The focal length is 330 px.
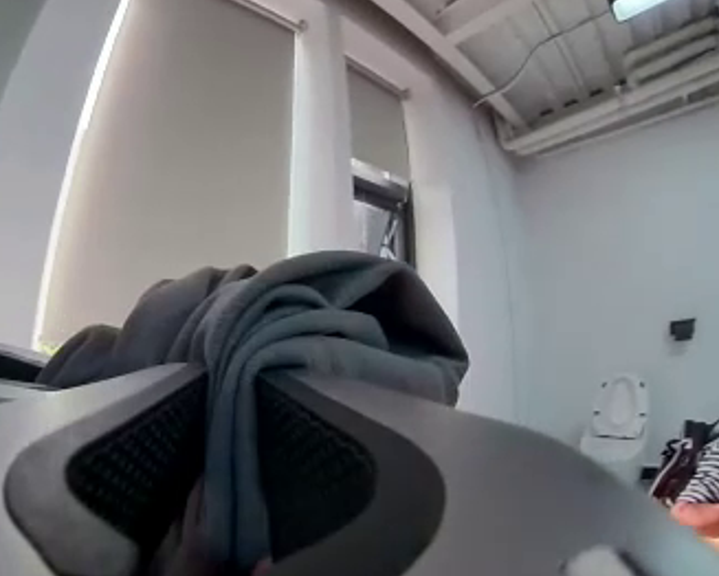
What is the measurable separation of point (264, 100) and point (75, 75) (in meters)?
0.75

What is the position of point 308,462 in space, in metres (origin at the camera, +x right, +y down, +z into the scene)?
(-0.011, 0.049, 0.092)

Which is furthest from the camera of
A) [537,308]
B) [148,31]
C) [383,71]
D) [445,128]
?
[537,308]

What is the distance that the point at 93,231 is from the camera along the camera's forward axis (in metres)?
0.68

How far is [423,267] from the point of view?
1.87 m

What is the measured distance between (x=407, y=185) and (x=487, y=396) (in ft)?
4.19

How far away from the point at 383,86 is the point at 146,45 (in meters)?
1.41

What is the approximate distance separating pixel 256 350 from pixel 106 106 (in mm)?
1035

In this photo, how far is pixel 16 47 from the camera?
42.6 cm

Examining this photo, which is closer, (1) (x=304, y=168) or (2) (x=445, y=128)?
(1) (x=304, y=168)

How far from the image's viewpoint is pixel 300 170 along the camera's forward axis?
1212 millimetres

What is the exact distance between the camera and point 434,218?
1.84 m

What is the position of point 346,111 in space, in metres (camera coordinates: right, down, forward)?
(-0.018, -0.677, 1.196)

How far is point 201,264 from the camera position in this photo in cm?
93.7

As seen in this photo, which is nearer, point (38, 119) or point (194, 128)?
point (38, 119)

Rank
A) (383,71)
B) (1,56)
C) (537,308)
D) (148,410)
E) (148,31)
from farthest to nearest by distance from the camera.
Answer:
(537,308)
(383,71)
(148,31)
(1,56)
(148,410)

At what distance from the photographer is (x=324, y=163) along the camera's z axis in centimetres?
114.8

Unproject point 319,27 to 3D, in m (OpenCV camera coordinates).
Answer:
(-0.097, -1.130, 1.193)

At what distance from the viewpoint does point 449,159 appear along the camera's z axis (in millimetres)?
1844

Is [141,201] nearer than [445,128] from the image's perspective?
Yes

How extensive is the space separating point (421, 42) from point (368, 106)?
69.8cm

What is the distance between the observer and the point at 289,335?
0.355 ft

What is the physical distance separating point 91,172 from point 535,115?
347.1 centimetres
